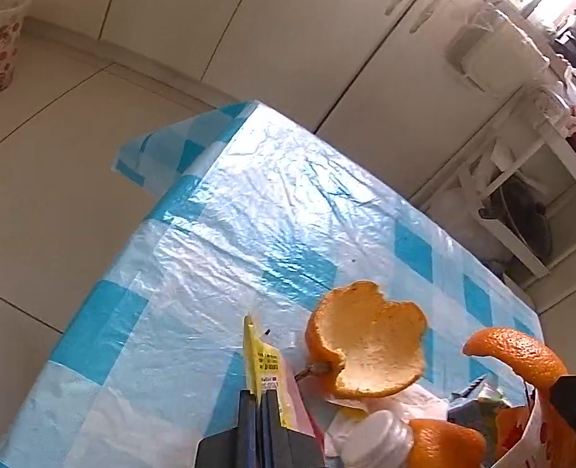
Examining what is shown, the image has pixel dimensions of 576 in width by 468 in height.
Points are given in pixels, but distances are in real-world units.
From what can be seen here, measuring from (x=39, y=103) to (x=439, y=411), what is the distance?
1065mm

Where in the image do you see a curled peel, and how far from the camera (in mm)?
[370, 342], 220 mm

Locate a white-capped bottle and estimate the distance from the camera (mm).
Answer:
[370,443], 172 mm

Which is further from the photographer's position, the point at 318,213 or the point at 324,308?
the point at 318,213

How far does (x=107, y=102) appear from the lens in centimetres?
95.8

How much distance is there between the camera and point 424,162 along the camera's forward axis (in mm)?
1121

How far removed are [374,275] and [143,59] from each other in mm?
1070

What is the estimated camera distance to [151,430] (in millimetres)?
159

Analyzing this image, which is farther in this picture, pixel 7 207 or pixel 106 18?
pixel 106 18

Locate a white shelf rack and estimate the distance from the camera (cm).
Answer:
(526, 189), 100.5 cm

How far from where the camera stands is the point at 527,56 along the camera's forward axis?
2.395 feet

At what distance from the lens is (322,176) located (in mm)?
377

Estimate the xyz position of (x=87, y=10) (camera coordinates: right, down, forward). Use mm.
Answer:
(-582, -728, 953)

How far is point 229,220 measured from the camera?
0.275 metres

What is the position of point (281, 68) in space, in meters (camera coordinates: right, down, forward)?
(-0.008, -0.469, 1.032)

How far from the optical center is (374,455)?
167 millimetres

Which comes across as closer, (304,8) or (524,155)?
(524,155)

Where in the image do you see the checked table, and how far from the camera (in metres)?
(253, 221), 0.286 metres

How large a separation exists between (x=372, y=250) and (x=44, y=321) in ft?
1.752

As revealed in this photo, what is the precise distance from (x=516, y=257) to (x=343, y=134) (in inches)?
24.63

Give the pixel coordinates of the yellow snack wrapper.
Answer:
[267, 364]

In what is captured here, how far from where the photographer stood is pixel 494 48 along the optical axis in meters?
0.753
